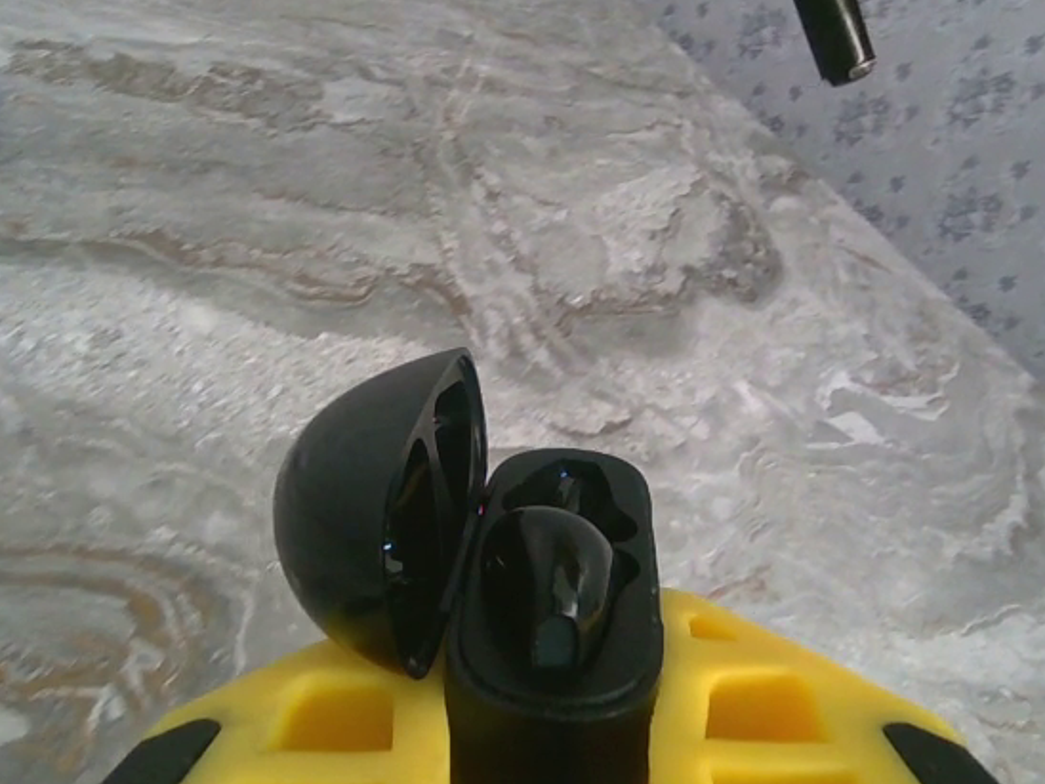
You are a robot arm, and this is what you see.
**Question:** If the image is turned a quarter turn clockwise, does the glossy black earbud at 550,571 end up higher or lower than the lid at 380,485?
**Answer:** Lower.

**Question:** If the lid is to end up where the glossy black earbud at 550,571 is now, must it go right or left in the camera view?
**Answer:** Right.

